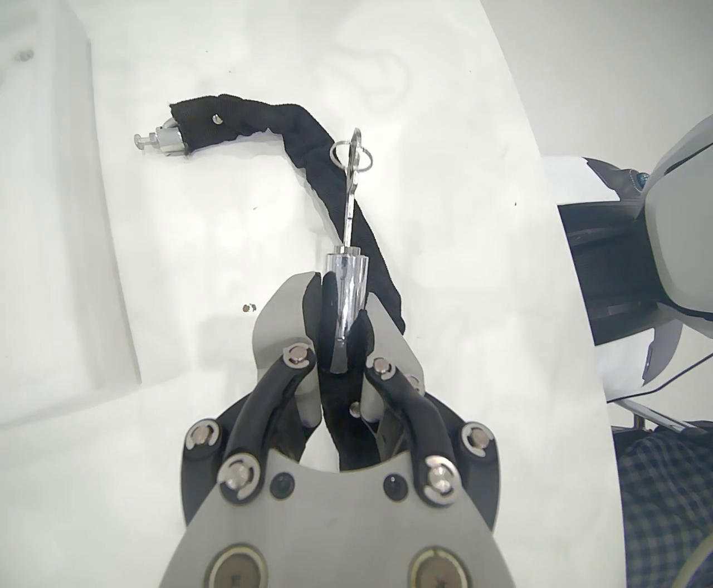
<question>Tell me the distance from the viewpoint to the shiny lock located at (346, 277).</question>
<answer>The camera's distance to the shiny lock located at (346, 277) comes out to 10.4 cm.</answer>
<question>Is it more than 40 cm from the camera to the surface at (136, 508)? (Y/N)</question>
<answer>N</answer>
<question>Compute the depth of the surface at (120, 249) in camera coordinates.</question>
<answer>The camera is separated from the surface at (120, 249) by 18.2 cm.</answer>
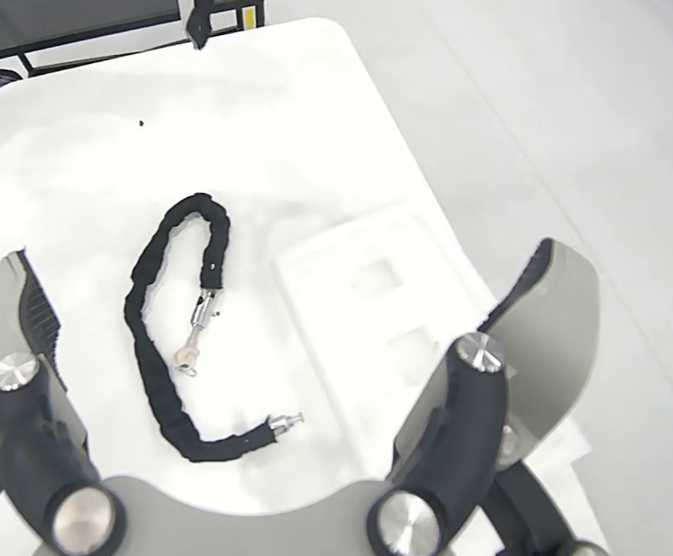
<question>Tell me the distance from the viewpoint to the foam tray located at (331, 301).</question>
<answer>The camera's distance to the foam tray located at (331, 301) comes out to 47.7 cm.</answer>
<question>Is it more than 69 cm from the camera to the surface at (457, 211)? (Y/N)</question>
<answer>Y</answer>
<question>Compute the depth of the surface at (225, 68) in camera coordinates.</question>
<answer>The camera is separated from the surface at (225, 68) by 63.8 cm.</answer>
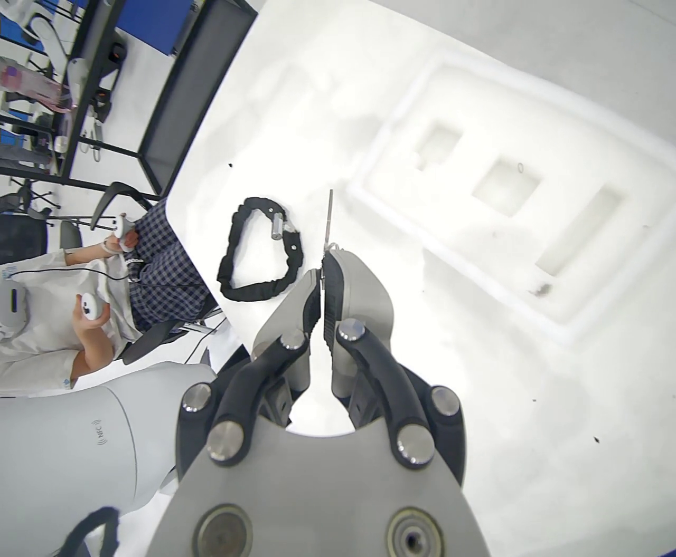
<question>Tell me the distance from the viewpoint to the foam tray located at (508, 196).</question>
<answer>The camera's distance to the foam tray located at (508, 196) comes out to 26.5 cm.</answer>
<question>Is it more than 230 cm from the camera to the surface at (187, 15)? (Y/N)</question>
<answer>N</answer>
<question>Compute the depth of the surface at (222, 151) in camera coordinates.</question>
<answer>The camera is separated from the surface at (222, 151) by 54.5 cm.</answer>
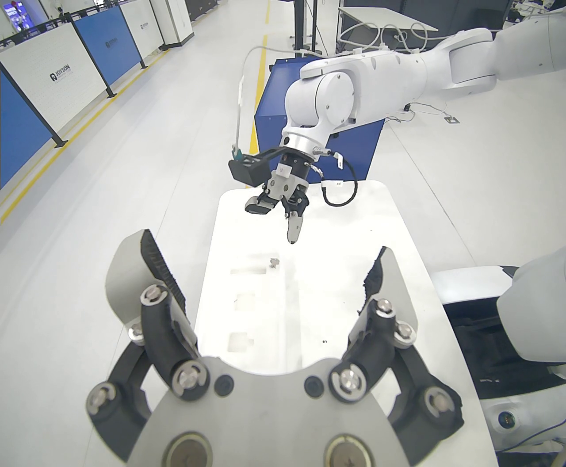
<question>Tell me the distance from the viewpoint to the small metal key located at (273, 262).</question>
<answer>The camera's distance to the small metal key located at (273, 262) comes out to 55.5 cm.</answer>
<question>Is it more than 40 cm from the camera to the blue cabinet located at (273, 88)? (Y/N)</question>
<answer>Y</answer>
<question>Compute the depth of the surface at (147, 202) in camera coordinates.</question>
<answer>The camera is separated from the surface at (147, 202) by 169.9 cm.</answer>
